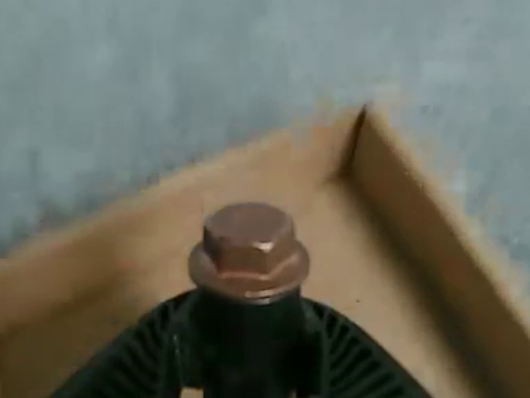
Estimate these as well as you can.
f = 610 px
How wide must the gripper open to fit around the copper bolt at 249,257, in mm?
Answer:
18 mm
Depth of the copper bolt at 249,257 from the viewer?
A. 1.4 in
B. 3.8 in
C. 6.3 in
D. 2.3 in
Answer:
B
